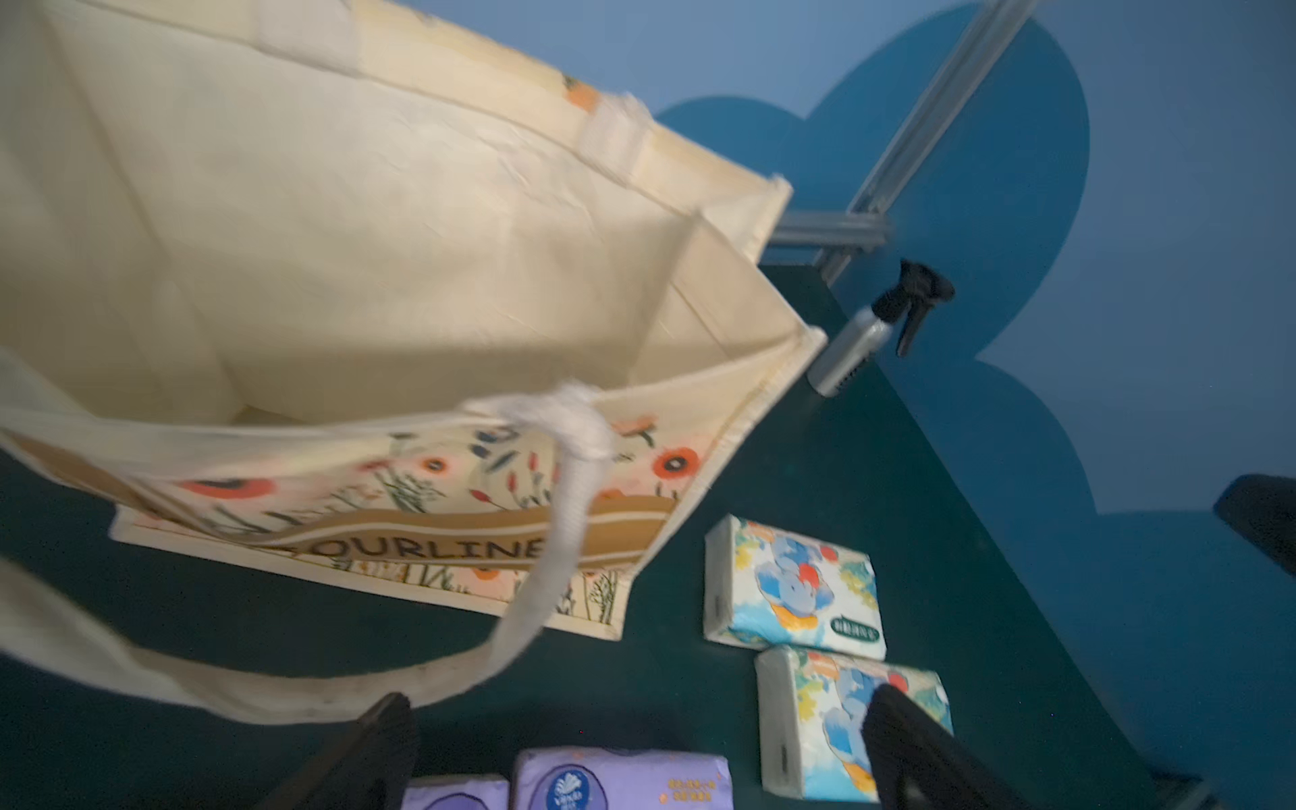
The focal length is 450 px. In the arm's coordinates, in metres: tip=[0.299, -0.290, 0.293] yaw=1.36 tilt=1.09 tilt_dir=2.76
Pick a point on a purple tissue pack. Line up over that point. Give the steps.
Purple tissue pack: pixel (560, 777)
Going straight down, the gripper lands at: (520, 726)
Offset right in the image ~ 0.022 m
Offset up in the image ~ -0.025 m
Image right, in the arm's axes = (cos(yaw), sin(yaw)) = (cos(1.36), sin(1.36)) = (0.209, 0.978)
Image up, in the arm's axes = (-sin(yaw), cos(yaw)) = (-0.978, 0.209)
Move = offset right * image right + offset up * image up = 0.022 * (0.209, 0.978) + (-0.025) * (-0.978, 0.209) = (0.029, 0.016) m
New position = tip + move = (0.299, -0.290) + (0.029, 0.016) = (0.328, -0.274) m
Distance to move = sqrt(0.029**2 + 0.016**2) = 0.033 m
Lined up before moving (within 0.02 m)? 0.033 >= 0.02, so no
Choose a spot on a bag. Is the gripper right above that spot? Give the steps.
Bag: pixel (339, 229)
Going straight down, the gripper lands at: (520, 726)
Offset right in the image ~ -0.148 m
Offset up in the image ~ 0.219 m
Image right, in the arm's axes = (cos(yaw), sin(yaw)) = (cos(1.36), sin(1.36)) = (0.209, 0.978)
Image up, in the arm's axes = (-sin(yaw), cos(yaw)) = (-0.978, 0.209)
Move = offset right * image right + offset up * image up = -0.148 * (0.209, 0.978) + 0.219 * (-0.978, 0.209) = (-0.245, -0.099) m
New position = tip + move = (0.299, -0.290) + (-0.245, -0.099) = (0.054, -0.389) m
Distance to move = sqrt((-0.245)**2 + (-0.099)**2) = 0.264 m
Lined up (within 0.02 m)? 0.264 >= 0.02, so no
